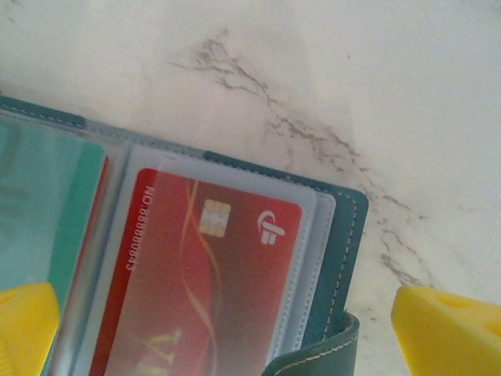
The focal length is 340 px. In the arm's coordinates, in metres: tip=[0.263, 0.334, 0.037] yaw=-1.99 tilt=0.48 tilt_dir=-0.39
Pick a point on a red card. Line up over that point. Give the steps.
Red card: pixel (198, 282)
Where the gripper would land: (226, 288)
Offset right in the image ≈ -0.008 m
Offset up in the image ≈ 0.002 m
Image right, in the arm's axes = (cos(yaw), sin(yaw)) = (cos(-1.99), sin(-1.99)) = (-0.407, -0.913)
Image up, in the arm's axes = (-sin(yaw), cos(yaw)) = (0.913, -0.407)
Move = offset right × image right + offset up × image up = -0.008 × (-0.407, -0.913) + 0.002 × (0.913, -0.407) = (0.005, 0.006) m
New position = tip + move = (0.263, 0.334) + (0.005, 0.006) = (0.268, 0.340) m
Length of the move = √(0.005² + 0.006²) = 0.008 m
Already lined up (within 0.02 m)? 0.008 < 0.02, so yes
